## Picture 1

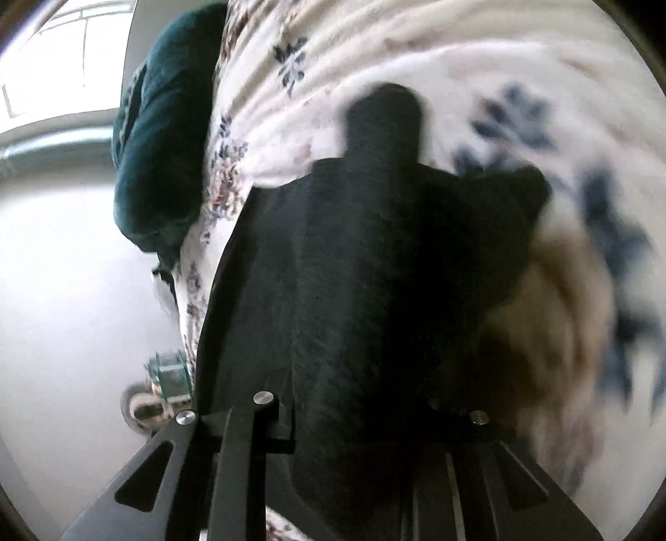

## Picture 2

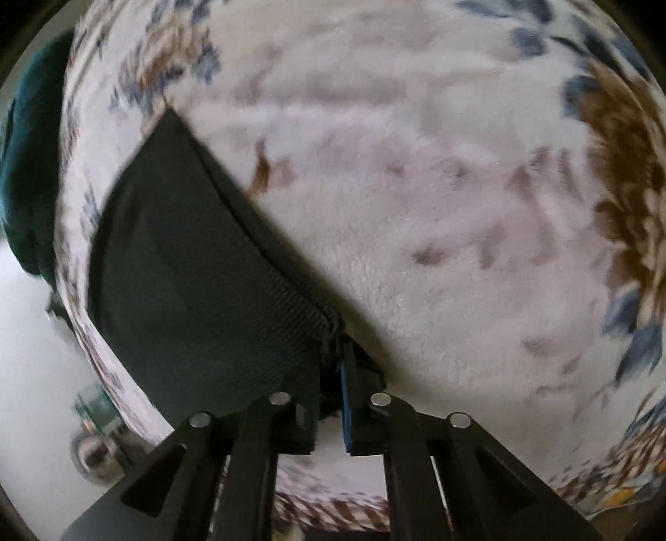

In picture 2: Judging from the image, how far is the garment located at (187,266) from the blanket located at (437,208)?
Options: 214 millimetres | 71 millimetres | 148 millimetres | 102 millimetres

148 millimetres

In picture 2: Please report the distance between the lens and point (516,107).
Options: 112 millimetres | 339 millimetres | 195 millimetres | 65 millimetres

65 millimetres

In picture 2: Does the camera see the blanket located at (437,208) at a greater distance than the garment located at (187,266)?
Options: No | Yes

No

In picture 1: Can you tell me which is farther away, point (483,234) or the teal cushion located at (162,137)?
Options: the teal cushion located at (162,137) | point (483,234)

the teal cushion located at (162,137)

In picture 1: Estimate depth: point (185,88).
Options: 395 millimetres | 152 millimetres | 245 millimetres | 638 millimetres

395 millimetres

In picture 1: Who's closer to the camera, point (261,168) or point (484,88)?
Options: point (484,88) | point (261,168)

point (484,88)

